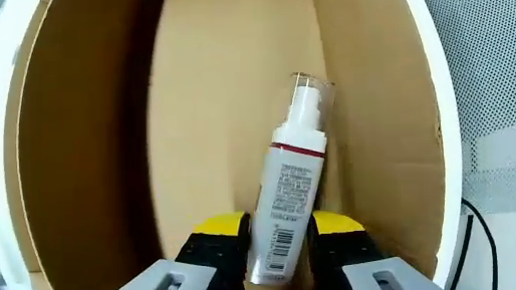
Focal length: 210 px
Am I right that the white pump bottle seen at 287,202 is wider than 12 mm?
Yes
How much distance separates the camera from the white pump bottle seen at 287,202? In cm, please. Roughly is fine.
10 cm from the camera.
